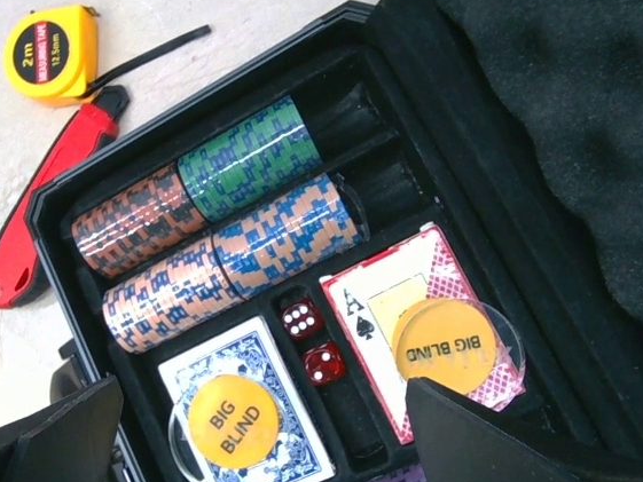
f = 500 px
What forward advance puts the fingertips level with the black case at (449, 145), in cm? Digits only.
11.6
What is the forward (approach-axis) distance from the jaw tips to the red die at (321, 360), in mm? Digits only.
74
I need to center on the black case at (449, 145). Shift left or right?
right
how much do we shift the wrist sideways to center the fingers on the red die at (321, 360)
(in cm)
right by 2.9
